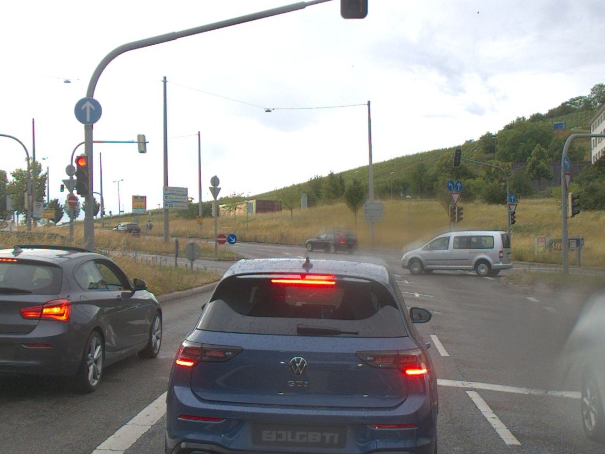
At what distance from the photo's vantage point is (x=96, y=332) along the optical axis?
850cm

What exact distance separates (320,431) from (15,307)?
4.40 metres

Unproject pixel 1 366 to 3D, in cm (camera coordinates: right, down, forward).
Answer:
(-289, 127, 776)

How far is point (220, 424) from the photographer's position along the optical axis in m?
4.58

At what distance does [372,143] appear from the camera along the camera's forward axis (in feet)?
223

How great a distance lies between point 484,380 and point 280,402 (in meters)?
5.91

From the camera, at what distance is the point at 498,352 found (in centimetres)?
1302

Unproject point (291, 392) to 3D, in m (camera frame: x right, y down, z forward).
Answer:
(-0.06, 0.91, 4.65)

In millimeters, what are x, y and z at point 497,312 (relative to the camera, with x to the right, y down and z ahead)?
(4864, 2037, 20049)

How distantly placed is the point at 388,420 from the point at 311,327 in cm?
66

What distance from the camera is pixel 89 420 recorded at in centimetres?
707

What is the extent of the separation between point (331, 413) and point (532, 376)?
6.56m

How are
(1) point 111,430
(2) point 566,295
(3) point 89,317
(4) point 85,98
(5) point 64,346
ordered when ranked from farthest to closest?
1. (2) point 566,295
2. (4) point 85,98
3. (3) point 89,317
4. (5) point 64,346
5. (1) point 111,430

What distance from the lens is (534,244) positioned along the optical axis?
56070 millimetres

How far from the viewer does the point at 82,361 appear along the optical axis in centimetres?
797

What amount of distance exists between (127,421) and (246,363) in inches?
113

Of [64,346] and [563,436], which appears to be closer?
[563,436]

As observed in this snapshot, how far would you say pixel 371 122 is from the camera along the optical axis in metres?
68.2

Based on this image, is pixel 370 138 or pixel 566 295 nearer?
pixel 566 295

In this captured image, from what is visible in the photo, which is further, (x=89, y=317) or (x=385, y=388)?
(x=89, y=317)

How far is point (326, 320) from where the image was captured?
4.78m

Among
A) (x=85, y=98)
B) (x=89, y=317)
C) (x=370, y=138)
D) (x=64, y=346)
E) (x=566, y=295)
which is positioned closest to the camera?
(x=64, y=346)

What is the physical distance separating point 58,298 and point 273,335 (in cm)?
391
